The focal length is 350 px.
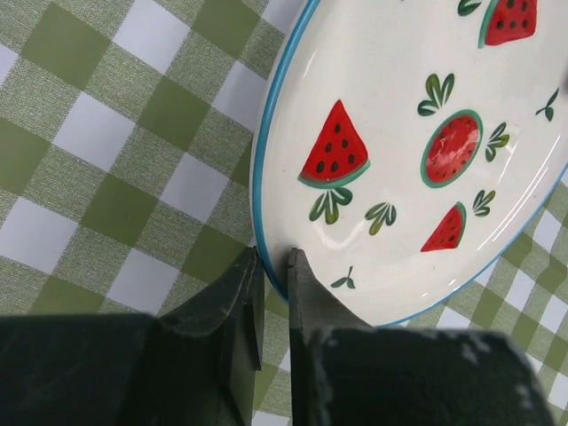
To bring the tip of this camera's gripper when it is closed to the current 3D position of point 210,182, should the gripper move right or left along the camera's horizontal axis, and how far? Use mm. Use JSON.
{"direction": "left", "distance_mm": 32}

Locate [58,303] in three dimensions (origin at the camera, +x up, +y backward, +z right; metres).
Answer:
(-0.038, -0.147, -0.099)

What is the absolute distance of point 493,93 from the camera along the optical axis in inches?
6.93

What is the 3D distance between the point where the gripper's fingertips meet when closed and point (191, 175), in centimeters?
5.4

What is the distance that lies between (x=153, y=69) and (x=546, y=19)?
0.610 feet

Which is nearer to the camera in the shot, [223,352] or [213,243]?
[223,352]

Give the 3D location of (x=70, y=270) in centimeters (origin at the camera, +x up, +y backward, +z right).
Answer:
(-2.3, -14.7, -9.3)

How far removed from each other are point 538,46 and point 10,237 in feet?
0.848

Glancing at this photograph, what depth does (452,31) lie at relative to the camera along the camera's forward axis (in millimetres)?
147

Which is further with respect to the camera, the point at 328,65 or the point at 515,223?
the point at 515,223

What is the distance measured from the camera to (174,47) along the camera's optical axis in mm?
151

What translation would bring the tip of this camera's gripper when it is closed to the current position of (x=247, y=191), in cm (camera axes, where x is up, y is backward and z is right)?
(2.8, -2.0, -1.5)

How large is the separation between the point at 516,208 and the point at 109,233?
235mm

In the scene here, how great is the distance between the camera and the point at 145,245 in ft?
0.516

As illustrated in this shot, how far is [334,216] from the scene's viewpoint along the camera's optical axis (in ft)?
0.535

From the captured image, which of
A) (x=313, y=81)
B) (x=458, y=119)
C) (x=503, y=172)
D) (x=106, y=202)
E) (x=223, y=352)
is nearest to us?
(x=223, y=352)

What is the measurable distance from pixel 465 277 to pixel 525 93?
0.115m

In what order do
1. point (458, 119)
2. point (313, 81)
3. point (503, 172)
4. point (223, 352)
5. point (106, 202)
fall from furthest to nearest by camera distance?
point (503, 172)
point (458, 119)
point (106, 202)
point (313, 81)
point (223, 352)

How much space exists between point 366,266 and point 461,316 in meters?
0.097

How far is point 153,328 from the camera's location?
0.039 meters

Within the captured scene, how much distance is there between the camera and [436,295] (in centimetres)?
21.7

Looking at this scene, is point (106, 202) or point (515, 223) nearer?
point (106, 202)

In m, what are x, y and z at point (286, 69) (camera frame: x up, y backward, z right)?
(0.048, -0.113, -0.001)

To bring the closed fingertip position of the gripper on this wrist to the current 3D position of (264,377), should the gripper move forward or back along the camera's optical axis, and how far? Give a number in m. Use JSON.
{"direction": "forward", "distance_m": 0.036}

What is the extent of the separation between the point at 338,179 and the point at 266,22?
0.270ft

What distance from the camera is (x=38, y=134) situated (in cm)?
13.7

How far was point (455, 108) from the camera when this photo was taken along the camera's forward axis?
169 mm
